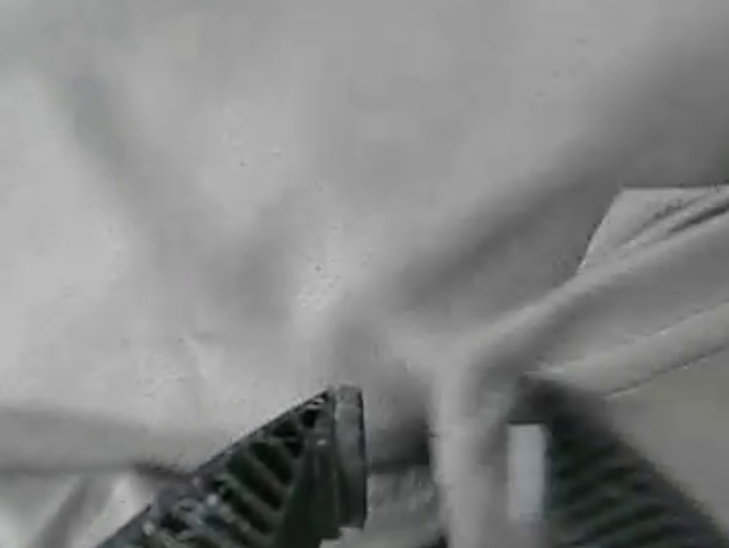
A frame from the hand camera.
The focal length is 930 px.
Give me the range from the camera to pixel (426, 7). I need it in meters. A rough figure will do. Answer: 0.14 meters
Please report the distance between the lens and pixel (122, 23). I need it in meters. A rough figure will do. Answer: 0.14 meters
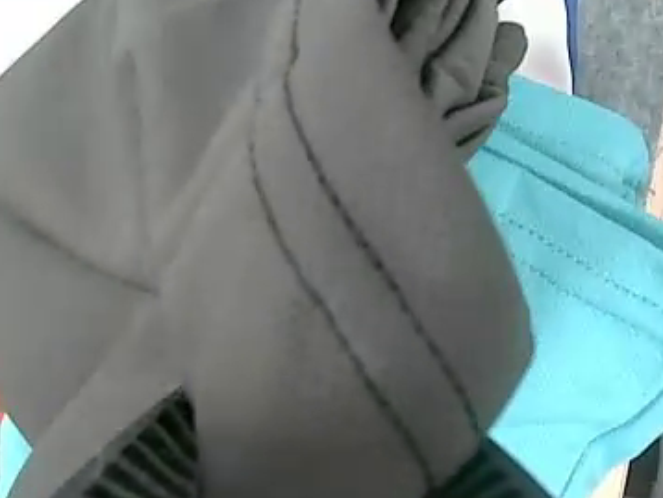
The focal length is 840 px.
Give me the range from the camera to the teal shirt seen at (600, 287). I need it in meters. A rough figure will do. Answer: 0.23 meters
Please report the distance between the lens and pixel (628, 282). I need it in meters. A rough figure will do. Answer: 0.22 meters
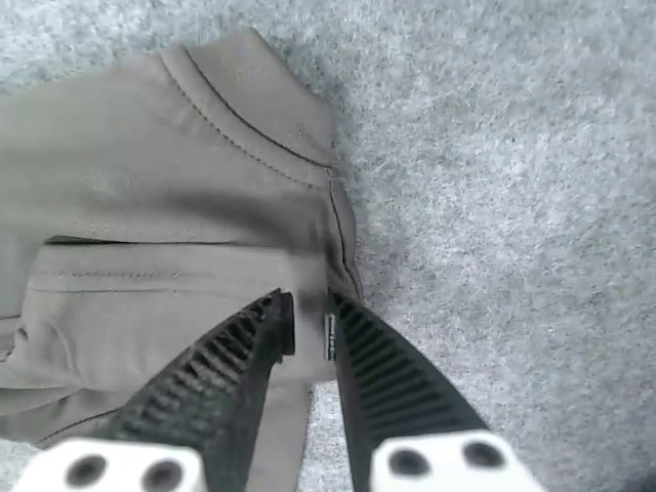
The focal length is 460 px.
Give me the range from the camera to pixel (77, 193). I need it in meters. A rough figure will do. Answer: 0.15 meters
Please report the distance between the lens and the olive shirt seen at (154, 206). I need it in meters. A rough figure will do. Answer: 0.15 meters
